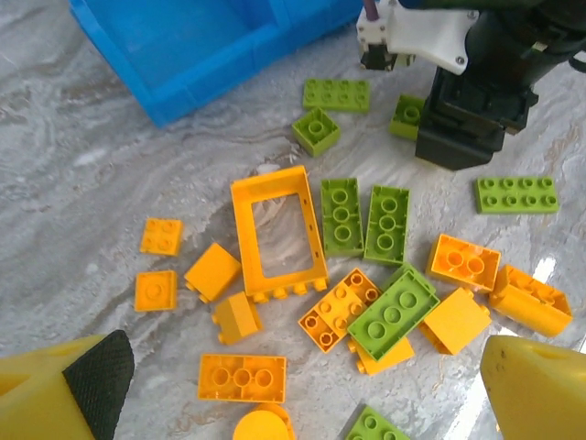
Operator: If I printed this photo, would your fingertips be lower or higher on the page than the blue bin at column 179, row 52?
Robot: lower
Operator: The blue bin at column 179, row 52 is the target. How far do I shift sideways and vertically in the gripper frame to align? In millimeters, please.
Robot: left 133 millimeters, then up 69 millimeters
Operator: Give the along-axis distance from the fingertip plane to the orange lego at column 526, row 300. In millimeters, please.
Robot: about 139 millimeters
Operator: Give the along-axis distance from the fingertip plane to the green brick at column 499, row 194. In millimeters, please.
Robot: about 221 millimeters
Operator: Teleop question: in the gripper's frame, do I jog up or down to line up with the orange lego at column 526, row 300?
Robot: down
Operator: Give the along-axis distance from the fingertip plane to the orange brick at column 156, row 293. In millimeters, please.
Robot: about 173 millimeters
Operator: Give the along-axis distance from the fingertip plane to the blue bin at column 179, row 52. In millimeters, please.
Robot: about 357 millimeters
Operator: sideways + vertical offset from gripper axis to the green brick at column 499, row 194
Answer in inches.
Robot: right 6.7 inches, then down 1.6 inches
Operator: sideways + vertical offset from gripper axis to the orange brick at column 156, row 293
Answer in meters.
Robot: left 0.121 meters, then down 0.112 meters
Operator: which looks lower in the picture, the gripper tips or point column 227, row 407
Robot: point column 227, row 407
